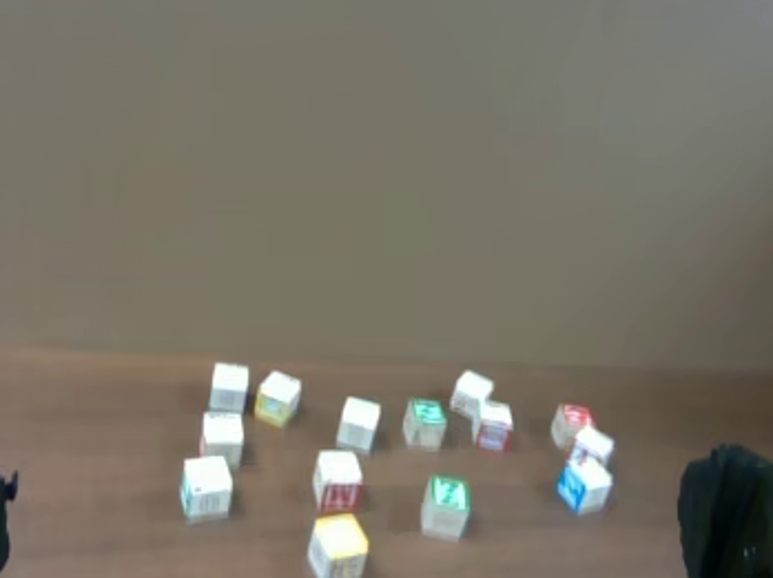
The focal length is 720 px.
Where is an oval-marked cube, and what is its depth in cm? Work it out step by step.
Pixel: (448, 490)
Edge pixels: (445, 477), (445, 539)
Size in the image = 539 - 477 = 62 px
Real size ~ 4.6 cm
Distance = focal length * real size / size in the image = 720 * 4.6 / 62 = 53.4 cm
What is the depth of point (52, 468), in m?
0.532
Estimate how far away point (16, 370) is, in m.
0.623
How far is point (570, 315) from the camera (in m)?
0.799
